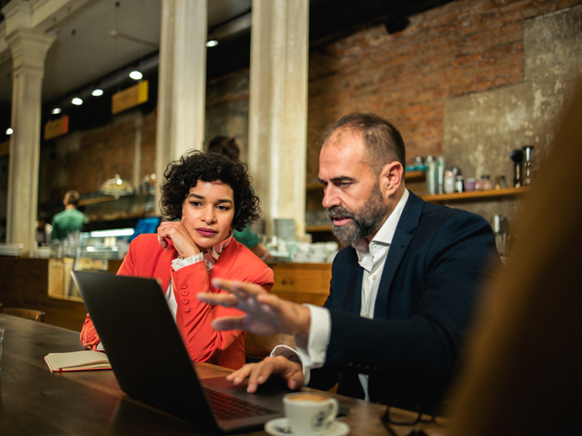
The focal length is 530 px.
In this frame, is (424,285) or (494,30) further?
(494,30)

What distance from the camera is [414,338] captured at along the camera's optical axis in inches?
40.8

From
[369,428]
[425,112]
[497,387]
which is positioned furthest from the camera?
[425,112]

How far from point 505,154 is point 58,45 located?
755 centimetres

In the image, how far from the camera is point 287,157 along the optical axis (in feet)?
16.0

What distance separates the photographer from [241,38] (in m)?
7.54

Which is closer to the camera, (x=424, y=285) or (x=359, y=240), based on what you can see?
(x=424, y=285)

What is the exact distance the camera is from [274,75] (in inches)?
191

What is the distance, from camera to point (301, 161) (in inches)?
195

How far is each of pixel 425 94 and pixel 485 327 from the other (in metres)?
6.41

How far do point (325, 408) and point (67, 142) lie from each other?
1439 centimetres

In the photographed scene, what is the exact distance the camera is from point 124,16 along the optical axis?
790 cm

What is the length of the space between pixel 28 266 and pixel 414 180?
14.9 feet

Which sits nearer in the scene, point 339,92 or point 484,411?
point 484,411

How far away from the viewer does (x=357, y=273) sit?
1635mm

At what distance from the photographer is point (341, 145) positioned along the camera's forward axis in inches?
64.2

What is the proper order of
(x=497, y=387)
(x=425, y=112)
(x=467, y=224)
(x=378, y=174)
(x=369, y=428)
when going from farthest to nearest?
1. (x=425, y=112)
2. (x=378, y=174)
3. (x=467, y=224)
4. (x=369, y=428)
5. (x=497, y=387)

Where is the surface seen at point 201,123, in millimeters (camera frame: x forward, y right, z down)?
(5593, -942, -1001)

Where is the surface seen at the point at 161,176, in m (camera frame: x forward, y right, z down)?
(5.25, -1.28, -0.41)

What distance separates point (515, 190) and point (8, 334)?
4575 mm

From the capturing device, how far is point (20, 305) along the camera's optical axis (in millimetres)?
6053

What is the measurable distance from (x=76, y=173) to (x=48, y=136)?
5040mm

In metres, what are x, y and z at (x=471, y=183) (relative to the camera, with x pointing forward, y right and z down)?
(5.64, 1.91, -0.36)
